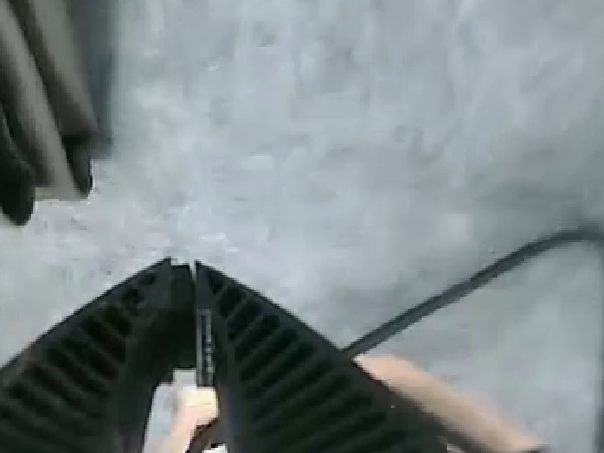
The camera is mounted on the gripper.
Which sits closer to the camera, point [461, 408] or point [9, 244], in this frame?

Point [9, 244]

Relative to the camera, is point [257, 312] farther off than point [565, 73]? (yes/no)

No

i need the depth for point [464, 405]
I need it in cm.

26.8 cm

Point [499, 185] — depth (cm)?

22.4 cm

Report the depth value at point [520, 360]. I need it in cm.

25.8 cm

